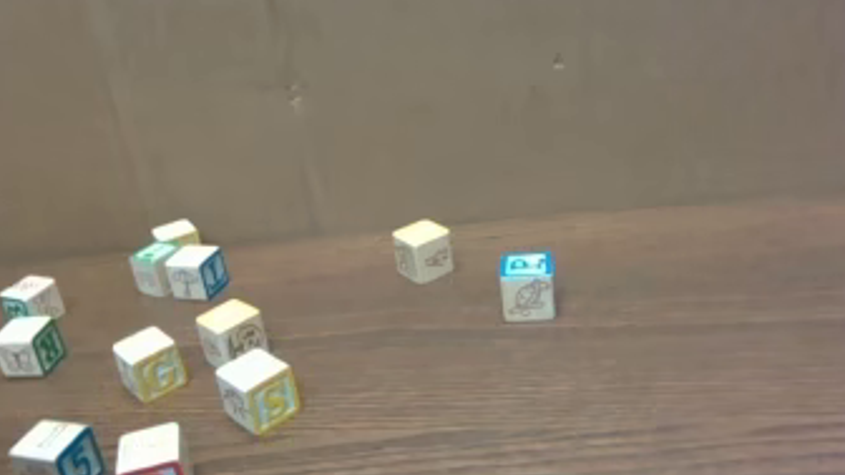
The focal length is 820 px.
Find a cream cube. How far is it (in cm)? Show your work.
Location: (260, 390)
Opposite edges: (239, 357), (277, 425)
Apparent span = √((277 - 239)² + (425 - 357)²) = 78 px
Physical span ≈ 4.1 cm
Depth = focal length · physical span / apparent span = 820 · 4.1 / 78 = 43.1 cm
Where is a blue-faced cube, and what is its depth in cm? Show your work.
Location: (526, 267)
Opposite edges: (528, 252), (528, 320)
Apparent span = 320 - 252 = 68 px
Physical span ≈ 4.0 cm
Depth = focal length · physical span / apparent span = 820 · 4.0 / 68 = 48.2 cm
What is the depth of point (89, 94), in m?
0.65
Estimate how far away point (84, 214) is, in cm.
70.6
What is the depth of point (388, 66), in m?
0.59
